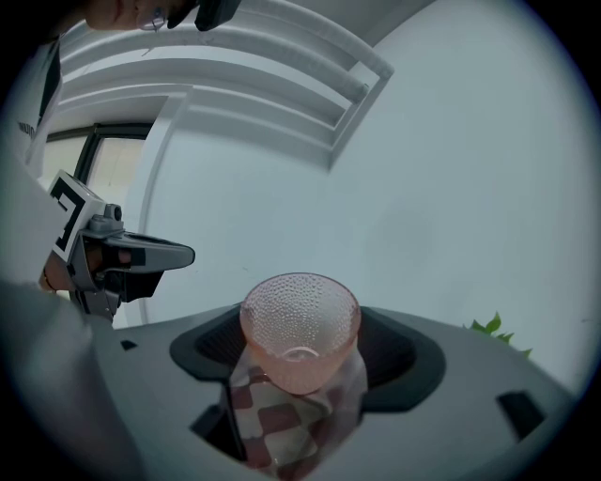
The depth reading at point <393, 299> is 363 mm.
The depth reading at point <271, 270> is 715 mm.
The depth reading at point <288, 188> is 732 mm.
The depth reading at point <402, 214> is 385 mm.
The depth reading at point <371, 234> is 489 mm.
